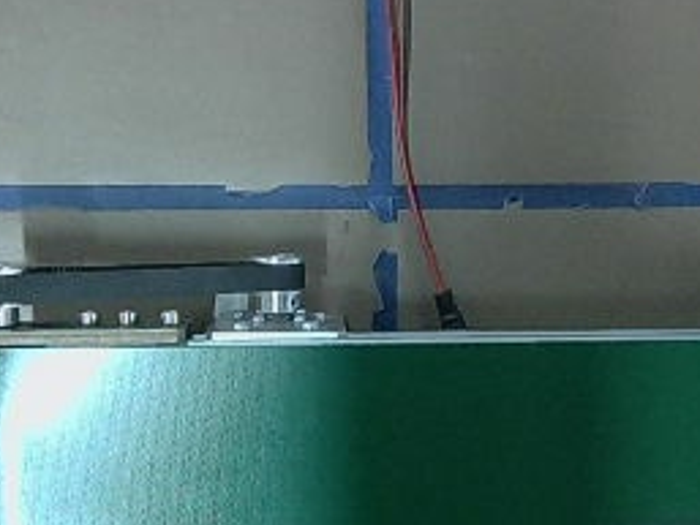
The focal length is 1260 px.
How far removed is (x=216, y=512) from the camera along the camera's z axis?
442mm

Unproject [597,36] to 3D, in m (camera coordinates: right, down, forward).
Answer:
(0.099, -0.090, 0.506)

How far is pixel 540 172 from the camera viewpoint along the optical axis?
509mm

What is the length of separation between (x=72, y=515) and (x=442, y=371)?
0.139m

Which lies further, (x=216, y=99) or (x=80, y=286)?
(x=216, y=99)

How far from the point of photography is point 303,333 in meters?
0.446

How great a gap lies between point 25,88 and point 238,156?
0.287ft

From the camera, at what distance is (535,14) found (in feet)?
1.654

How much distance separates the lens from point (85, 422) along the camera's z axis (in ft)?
1.437

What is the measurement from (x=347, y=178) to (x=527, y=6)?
98 mm

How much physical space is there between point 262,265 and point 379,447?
81mm

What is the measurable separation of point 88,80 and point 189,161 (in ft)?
0.166

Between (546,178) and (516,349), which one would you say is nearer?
(516,349)

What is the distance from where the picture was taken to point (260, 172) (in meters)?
0.506

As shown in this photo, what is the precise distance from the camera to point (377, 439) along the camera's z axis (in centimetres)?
44.1

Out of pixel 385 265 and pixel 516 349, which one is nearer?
pixel 516 349

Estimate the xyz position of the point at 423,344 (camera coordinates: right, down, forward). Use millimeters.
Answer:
(26, 29, 439)

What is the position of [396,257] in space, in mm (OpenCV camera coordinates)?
(19, -2, 510)

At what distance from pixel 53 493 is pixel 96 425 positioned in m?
0.029

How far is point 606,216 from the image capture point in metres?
0.512

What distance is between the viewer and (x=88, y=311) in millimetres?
451
